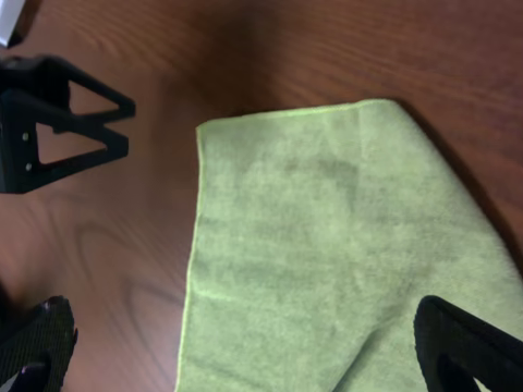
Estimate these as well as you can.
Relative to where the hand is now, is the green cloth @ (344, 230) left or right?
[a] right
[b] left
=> [a]
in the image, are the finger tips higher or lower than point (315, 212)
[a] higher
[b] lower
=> [b]
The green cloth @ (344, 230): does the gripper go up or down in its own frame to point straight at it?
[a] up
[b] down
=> [b]
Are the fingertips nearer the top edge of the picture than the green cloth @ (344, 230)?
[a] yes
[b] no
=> [b]
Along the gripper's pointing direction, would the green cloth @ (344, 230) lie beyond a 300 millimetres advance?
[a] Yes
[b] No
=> [b]
